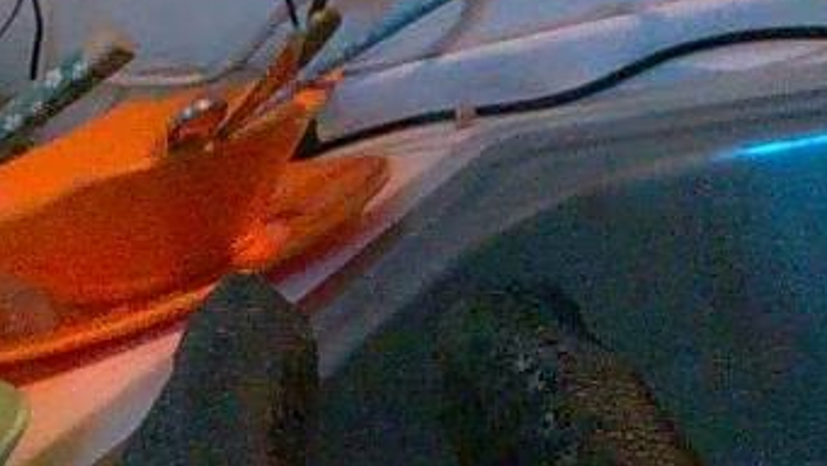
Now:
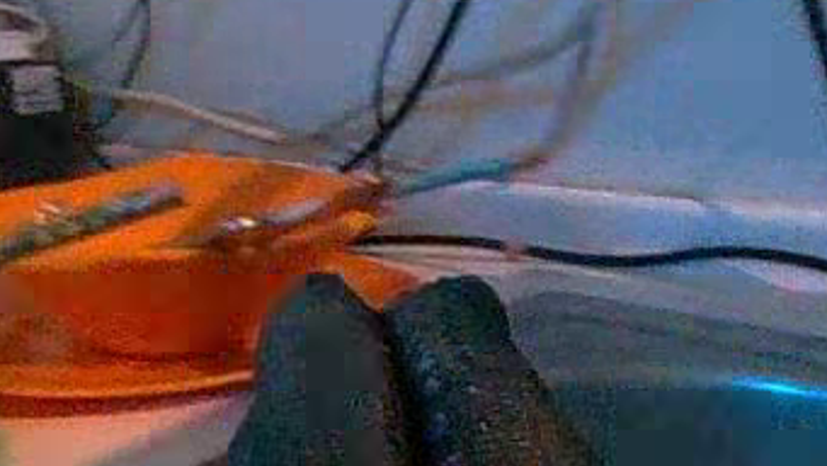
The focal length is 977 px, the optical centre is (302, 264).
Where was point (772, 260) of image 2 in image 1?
[720, 47]
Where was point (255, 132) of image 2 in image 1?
[176, 81]
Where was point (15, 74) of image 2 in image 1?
out of view
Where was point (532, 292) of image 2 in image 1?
[494, 141]
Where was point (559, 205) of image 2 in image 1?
[496, 58]
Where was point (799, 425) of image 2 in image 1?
[791, 176]
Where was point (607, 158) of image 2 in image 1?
out of view
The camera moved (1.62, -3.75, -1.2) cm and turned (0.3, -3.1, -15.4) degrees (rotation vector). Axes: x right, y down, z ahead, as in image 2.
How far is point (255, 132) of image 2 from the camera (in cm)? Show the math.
Match in image 1: (176, 81)
Lens distortion: small
With the camera's turn undone = (176, 81) rotated by (-0.3, 3.1, 15.4) degrees = (281, 67)
Disparity in y = 67 - 132 = -65 px
Pixels from centre = 67 - 264 = -197 px
Depth = (focal length * move down - pixels from centre * move ahead) / disparity = (977 * (-3.75) - (-197) * (-1.2)) / (-65) = (-3663.75 - 236.4) / (-65) = -3900.15 / (-65) = 60.0 cm
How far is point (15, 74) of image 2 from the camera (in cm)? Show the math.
Match in image 1: out of view, so can't triangulate
Estimated depth: about 69.1 cm
